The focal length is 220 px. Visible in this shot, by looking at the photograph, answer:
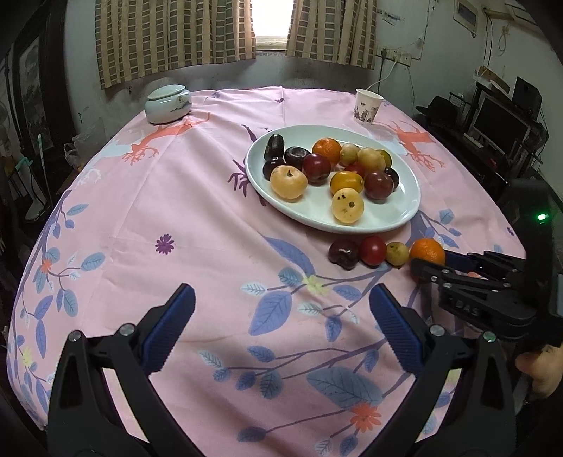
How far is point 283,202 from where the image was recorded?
26.4 cm

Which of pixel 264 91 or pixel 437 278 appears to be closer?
pixel 437 278

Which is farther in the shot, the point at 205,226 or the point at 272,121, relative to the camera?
the point at 272,121

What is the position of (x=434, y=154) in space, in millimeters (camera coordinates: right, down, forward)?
(364, -163, 399)

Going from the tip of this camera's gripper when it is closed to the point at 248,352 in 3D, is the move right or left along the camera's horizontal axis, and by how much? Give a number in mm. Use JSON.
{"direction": "left", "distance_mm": 26}

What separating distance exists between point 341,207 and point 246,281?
0.413ft

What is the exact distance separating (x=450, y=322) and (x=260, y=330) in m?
0.206

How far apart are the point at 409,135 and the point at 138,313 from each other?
2.052 feet

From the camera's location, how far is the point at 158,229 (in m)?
0.237

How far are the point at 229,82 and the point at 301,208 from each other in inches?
42.57

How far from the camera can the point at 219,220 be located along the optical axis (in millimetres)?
248

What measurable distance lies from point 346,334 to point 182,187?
0.277m

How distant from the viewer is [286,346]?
0.521 feet

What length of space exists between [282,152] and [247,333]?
0.237 metres

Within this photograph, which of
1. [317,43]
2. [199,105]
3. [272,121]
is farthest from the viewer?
[317,43]

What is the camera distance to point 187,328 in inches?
6.40

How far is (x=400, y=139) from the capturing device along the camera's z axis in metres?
0.426

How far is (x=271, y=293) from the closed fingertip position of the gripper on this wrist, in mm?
70

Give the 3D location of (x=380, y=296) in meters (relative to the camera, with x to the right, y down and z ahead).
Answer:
(0.051, 0.038, 0.099)

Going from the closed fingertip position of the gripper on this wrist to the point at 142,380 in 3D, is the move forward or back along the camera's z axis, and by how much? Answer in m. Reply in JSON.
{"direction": "back", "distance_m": 0.089}

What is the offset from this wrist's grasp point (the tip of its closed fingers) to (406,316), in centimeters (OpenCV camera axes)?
(5.5, 0.6, -5.4)

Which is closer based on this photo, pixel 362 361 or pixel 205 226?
pixel 362 361

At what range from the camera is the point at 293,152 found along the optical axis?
0.304m

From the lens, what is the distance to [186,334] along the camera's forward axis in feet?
0.521

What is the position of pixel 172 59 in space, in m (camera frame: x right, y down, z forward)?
(-0.544, -0.821, 0.746)

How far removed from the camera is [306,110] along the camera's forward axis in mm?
511

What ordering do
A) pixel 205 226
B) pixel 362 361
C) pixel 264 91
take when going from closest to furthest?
1. pixel 362 361
2. pixel 205 226
3. pixel 264 91
